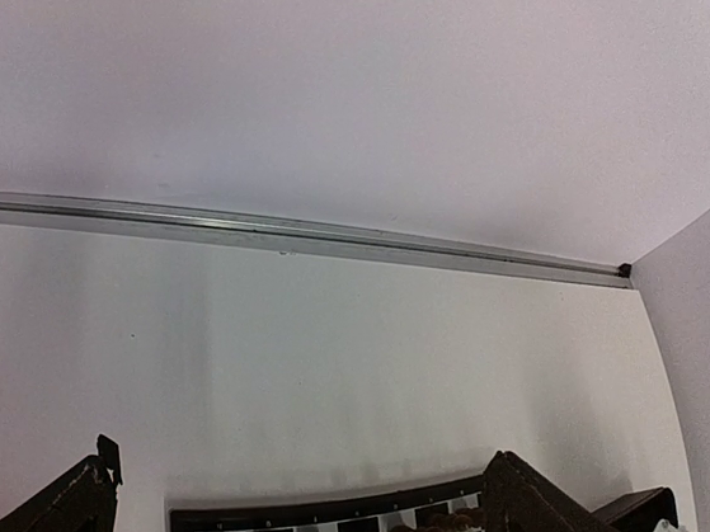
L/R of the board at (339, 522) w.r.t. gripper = right
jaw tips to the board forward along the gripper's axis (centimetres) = 10
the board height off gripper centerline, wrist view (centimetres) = down by 18
